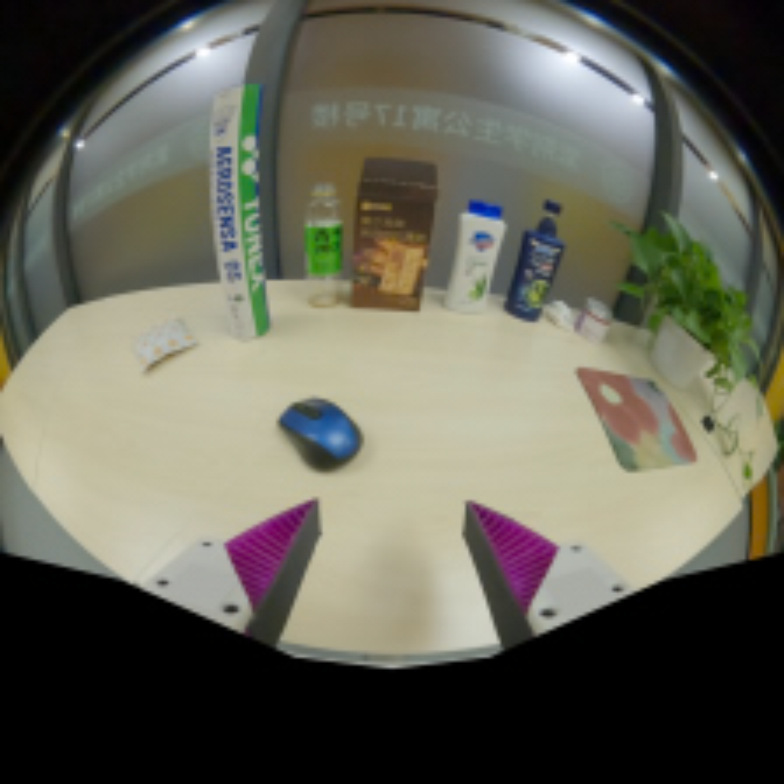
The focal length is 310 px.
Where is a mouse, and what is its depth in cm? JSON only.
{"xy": [323, 435], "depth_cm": 27.0}
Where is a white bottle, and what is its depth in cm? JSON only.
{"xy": [481, 236], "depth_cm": 42.8}
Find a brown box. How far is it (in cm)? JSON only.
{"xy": [397, 204], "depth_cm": 38.5}
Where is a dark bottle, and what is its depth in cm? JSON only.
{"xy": [540, 253], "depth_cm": 44.4}
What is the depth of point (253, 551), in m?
0.100
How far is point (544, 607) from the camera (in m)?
0.063
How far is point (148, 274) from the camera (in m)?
0.639
